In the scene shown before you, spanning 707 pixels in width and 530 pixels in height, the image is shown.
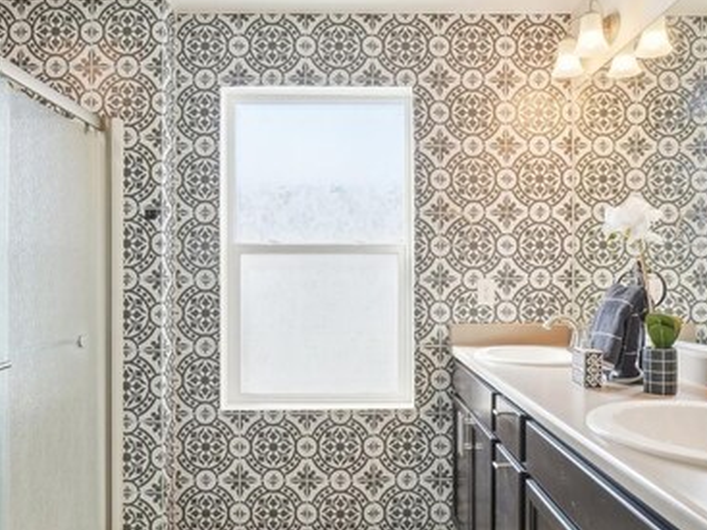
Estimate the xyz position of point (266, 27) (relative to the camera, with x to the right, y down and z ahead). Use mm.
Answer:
(-381, -1042, 2767)

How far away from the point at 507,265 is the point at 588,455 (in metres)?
1.69

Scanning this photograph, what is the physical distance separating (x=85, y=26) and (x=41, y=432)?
1.71 meters

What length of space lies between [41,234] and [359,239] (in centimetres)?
130

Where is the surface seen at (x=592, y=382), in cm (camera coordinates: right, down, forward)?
(66, 33, 166)

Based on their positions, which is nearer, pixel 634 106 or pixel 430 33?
pixel 634 106

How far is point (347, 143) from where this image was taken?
284cm

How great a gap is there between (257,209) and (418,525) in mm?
1595

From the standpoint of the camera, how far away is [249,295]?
281 cm

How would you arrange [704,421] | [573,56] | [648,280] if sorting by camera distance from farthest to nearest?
[573,56], [648,280], [704,421]

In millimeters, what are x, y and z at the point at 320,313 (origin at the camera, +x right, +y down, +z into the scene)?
(-149, 225, 2814)

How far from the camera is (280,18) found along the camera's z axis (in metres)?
2.77

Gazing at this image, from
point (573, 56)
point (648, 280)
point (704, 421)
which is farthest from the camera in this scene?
point (573, 56)

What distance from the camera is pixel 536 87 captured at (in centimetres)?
274

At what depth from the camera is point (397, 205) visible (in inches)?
111

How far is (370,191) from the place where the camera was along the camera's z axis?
2832 millimetres

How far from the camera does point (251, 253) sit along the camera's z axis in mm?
2813

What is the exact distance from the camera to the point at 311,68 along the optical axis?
2.76 metres

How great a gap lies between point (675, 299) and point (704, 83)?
64 cm

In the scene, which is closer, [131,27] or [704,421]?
[704,421]

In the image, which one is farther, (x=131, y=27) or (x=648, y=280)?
(x=131, y=27)

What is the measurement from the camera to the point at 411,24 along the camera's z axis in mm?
2757

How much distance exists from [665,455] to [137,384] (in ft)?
7.17
